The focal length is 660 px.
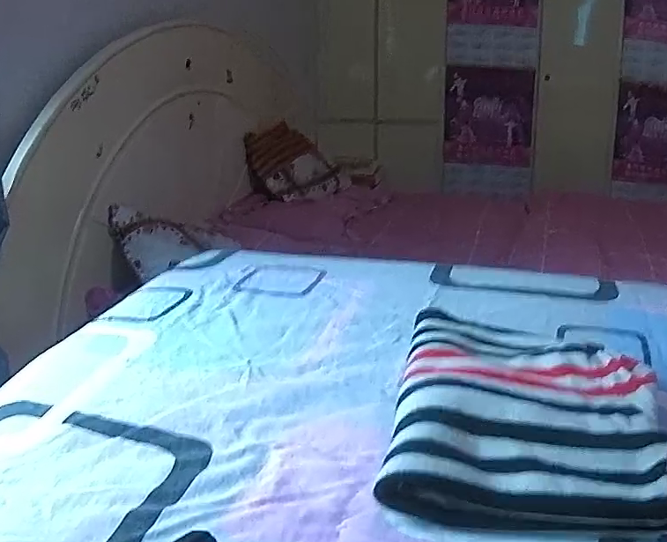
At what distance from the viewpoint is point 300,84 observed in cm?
266.4

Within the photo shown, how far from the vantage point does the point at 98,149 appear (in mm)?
1424

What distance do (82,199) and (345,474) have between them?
1.100 metres

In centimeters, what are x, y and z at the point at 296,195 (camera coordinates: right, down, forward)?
(-12.8, -25.7, 221.1)

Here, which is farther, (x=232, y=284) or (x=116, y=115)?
(x=116, y=115)

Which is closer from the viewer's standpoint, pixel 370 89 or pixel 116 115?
pixel 116 115

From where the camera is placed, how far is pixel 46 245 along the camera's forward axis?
4.186 ft

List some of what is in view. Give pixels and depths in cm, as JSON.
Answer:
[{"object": "wardrobe", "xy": [586, 5], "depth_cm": 248.7}, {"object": "small striped garment", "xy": [533, 433], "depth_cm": 45.0}, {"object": "cream headboard", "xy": [137, 137], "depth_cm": 156.5}, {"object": "patterned bed sheet", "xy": [242, 402], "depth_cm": 60.6}, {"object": "pink cover", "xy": [586, 234], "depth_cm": 176.8}]

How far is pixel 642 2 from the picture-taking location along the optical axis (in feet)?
7.909

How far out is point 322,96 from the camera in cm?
291.0

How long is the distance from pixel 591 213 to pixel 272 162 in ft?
3.504

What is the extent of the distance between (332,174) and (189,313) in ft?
5.203

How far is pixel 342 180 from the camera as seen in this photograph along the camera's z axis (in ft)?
7.901

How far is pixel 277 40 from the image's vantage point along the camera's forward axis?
2426 millimetres

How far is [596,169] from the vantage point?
270.7 centimetres

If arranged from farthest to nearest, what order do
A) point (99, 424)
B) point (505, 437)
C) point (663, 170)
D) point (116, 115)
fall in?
1. point (663, 170)
2. point (116, 115)
3. point (99, 424)
4. point (505, 437)

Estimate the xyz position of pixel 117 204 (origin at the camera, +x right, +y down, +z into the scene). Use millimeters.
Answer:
(-518, -172, 1513)

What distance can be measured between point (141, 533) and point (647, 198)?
2767mm
